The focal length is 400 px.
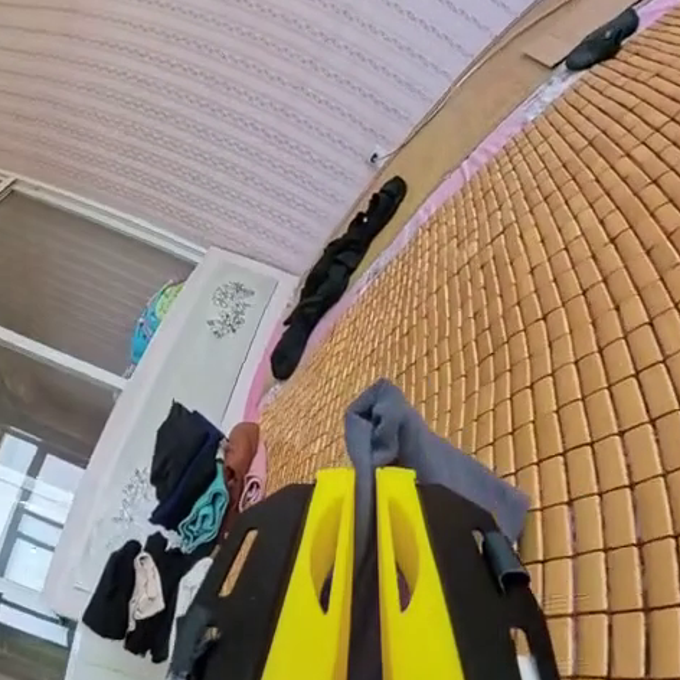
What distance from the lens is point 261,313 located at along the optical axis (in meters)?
2.011

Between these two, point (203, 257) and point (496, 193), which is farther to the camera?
point (203, 257)

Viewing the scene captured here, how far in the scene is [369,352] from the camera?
29.13 inches

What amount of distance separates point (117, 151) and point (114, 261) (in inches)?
23.74

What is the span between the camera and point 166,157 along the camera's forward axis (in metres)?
1.819

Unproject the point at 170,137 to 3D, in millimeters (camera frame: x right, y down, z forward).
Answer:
(-761, -976, 1750)

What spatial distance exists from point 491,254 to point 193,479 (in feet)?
2.631

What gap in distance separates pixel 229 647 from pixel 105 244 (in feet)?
7.979

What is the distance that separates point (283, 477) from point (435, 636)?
831 millimetres

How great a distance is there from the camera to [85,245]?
2.038m

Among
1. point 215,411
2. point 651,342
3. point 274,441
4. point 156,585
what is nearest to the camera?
point 651,342

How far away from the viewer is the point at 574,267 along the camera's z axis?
0.362 m

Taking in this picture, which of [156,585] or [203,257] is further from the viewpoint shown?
[203,257]

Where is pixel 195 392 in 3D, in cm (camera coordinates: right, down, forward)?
(-60.3, 19.4, 162.8)

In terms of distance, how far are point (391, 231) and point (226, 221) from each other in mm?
1258

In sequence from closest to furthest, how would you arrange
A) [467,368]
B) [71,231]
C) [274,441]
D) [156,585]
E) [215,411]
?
[467,368] → [156,585] → [274,441] → [215,411] → [71,231]

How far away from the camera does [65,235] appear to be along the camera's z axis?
199.2cm

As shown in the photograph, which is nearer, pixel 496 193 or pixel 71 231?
pixel 496 193

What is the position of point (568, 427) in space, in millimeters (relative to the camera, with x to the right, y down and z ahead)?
(170, 56, 267)

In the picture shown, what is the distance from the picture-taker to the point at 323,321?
4.017ft

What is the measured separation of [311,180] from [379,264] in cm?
105.6

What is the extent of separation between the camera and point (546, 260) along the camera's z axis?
1.338 ft

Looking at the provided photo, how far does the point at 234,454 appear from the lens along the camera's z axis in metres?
0.954
